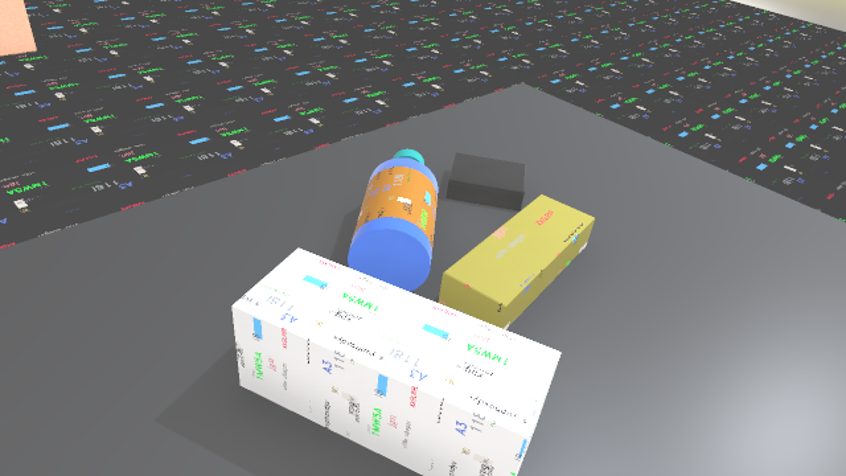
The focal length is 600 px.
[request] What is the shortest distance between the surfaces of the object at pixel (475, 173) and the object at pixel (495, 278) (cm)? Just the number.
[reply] 2
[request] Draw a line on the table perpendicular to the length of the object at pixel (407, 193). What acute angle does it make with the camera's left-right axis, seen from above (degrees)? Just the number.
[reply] 0
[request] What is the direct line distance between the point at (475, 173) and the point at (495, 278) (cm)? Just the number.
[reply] 17
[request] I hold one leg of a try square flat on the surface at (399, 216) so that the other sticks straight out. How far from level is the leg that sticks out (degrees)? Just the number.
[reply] 83
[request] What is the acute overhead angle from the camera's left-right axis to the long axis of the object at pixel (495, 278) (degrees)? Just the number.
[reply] 53
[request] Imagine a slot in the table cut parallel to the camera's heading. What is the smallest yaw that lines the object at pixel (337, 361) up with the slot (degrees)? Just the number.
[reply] 69
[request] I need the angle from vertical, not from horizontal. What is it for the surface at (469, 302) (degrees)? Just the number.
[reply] 0
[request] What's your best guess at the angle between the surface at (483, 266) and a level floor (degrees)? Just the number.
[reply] 0
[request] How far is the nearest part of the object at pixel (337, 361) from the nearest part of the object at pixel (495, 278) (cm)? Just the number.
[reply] 6
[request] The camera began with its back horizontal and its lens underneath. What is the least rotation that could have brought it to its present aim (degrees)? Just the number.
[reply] 54
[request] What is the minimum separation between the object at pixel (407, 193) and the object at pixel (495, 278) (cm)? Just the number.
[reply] 1
